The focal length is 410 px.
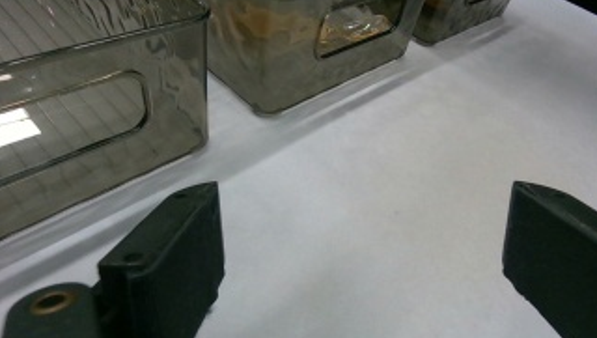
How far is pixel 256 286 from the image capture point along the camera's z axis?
0.175 m

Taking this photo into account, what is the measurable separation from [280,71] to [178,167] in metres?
0.075

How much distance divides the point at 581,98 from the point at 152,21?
335 millimetres

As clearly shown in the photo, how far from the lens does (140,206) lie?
0.639 feet

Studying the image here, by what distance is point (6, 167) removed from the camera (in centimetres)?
19.4

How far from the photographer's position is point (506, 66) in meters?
0.343

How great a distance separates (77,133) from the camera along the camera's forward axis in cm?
21.5

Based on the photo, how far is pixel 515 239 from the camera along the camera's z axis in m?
0.090

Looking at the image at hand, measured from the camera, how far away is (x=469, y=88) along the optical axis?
0.307 m

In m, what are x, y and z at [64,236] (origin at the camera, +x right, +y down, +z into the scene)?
(-0.099, 0.029, 0.179)

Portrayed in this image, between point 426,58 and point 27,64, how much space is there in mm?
278

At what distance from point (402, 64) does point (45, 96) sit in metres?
0.246

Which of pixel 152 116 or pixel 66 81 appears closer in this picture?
pixel 66 81

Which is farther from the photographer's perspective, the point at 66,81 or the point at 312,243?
the point at 312,243

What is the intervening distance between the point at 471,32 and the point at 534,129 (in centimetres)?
13.7

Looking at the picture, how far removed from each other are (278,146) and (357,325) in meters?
0.110

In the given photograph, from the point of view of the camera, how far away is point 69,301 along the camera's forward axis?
0.064m

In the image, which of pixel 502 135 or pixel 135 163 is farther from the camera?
pixel 502 135

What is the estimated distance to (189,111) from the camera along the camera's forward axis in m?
0.199

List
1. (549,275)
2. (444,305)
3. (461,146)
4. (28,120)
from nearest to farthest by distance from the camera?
(549,275), (444,305), (28,120), (461,146)

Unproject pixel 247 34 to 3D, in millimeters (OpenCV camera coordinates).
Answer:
(-27, -71, 218)

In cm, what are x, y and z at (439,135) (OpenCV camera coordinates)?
(9.4, -2.2, 26.2)

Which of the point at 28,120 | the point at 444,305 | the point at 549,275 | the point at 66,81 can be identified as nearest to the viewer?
the point at 549,275
